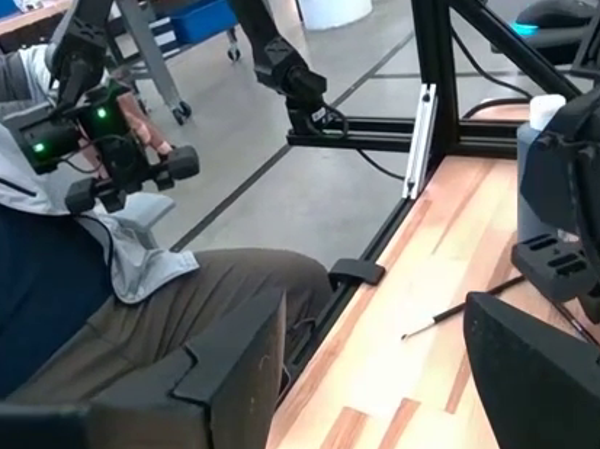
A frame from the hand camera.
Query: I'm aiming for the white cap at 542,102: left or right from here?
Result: Right
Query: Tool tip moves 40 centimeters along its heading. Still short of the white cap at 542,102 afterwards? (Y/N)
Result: N
